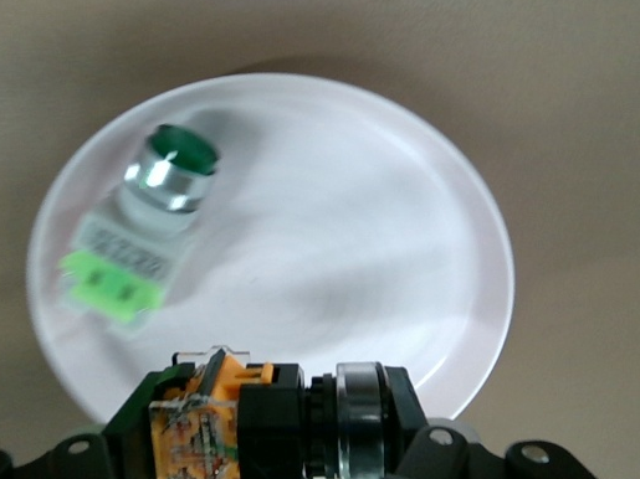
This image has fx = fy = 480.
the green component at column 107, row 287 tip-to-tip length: 1.4 inches
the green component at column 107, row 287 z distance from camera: 6.6 inches
